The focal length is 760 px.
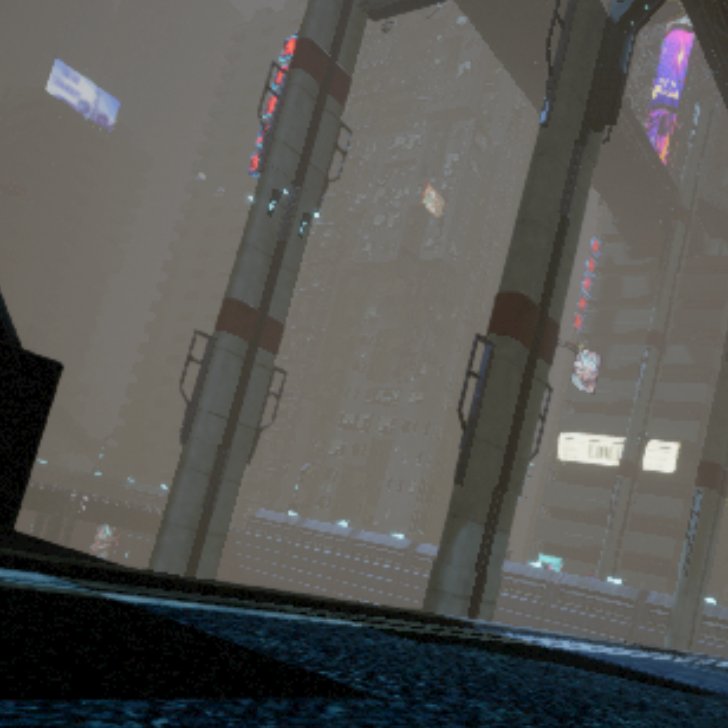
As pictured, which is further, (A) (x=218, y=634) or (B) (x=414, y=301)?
(B) (x=414, y=301)

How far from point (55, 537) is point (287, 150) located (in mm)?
40906

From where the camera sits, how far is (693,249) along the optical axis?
56.7 m

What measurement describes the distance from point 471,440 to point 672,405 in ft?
148

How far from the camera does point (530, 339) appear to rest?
716 inches

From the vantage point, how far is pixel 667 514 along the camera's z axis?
172ft

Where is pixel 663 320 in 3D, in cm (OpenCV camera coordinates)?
(2014, -293, 4940)

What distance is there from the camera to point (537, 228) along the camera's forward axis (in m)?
18.4

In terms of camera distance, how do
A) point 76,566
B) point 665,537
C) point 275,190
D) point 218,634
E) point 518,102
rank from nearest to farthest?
1. point 218,634
2. point 76,566
3. point 275,190
4. point 665,537
5. point 518,102

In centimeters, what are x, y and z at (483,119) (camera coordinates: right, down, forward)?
(1326, -2515, 8454)

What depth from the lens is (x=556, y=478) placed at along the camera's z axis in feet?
216

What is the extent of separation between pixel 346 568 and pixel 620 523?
2114 cm

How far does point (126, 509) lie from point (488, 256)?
42448 millimetres

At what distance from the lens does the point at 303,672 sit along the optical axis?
85.5 inches

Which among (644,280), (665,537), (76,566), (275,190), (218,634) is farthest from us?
(644,280)

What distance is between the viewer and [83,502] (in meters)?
58.7

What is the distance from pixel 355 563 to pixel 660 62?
159ft

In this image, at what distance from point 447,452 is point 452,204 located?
971 inches

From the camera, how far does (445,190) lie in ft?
263

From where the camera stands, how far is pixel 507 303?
18.0m

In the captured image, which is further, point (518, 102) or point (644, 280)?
point (518, 102)

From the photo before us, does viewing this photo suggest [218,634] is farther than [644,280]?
No

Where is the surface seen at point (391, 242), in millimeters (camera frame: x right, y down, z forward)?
(3420, -11997, 82455)
